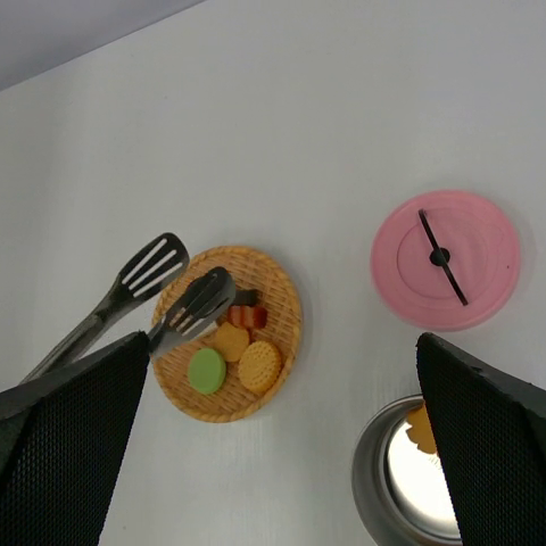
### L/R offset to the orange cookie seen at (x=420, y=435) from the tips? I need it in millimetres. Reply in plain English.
The left/right gap between the gripper fingers and the orange cookie seen at (x=420, y=435) measures 106 millimetres right.

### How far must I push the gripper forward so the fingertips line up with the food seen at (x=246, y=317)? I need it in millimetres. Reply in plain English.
The along-axis distance from the fingertips to the food seen at (x=246, y=317) works out to 166 millimetres.

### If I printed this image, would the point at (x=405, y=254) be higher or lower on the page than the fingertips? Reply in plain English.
The point at (x=405, y=254) is higher in the image.

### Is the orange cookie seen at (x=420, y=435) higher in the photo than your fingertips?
No.

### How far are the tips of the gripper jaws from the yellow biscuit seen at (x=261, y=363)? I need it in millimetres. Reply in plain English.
The distance separating the yellow biscuit seen at (x=261, y=363) from the fingertips is 272 millimetres.

